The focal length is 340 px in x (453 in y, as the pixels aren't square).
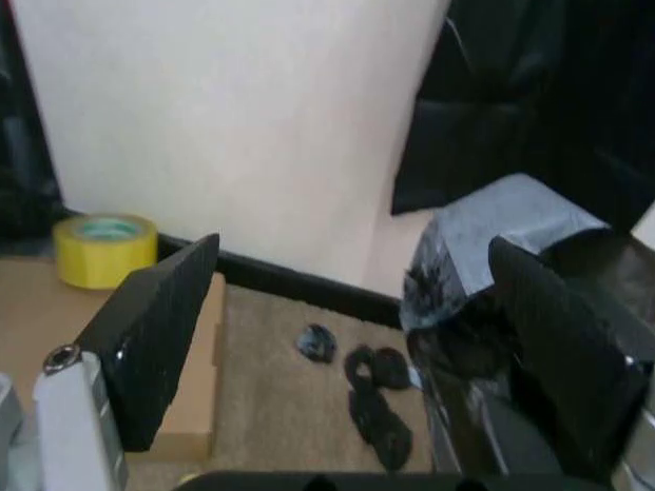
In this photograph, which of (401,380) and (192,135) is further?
(401,380)

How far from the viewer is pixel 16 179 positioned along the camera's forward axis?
0.47 m

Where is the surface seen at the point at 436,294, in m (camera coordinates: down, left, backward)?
(0.029, -0.087, -0.273)

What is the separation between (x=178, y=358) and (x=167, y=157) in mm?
429

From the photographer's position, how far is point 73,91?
431 mm

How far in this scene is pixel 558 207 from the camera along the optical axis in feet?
0.82

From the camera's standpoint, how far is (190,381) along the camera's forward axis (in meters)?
0.41

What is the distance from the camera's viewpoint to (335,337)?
0.57 m

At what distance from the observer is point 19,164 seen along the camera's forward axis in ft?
1.58

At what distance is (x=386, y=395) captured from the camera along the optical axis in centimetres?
52.8

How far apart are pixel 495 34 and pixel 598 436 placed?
32.2 cm

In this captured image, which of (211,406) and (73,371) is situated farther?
(211,406)

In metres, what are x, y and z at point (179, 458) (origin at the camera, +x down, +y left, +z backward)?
(0.188, 0.173, -0.398)

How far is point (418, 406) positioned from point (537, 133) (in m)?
0.33

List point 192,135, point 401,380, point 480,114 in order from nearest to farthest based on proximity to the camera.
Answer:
point 480,114
point 192,135
point 401,380

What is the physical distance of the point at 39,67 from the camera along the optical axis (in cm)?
42.0

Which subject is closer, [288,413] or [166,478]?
[166,478]

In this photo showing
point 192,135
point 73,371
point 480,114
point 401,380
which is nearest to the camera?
point 73,371

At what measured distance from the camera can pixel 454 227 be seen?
0.27 m

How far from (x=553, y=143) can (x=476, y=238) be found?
0.751 feet

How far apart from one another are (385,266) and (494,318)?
289 mm

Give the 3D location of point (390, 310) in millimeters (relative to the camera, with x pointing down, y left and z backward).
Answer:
(83, -108, -584)

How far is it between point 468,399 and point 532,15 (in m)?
0.27
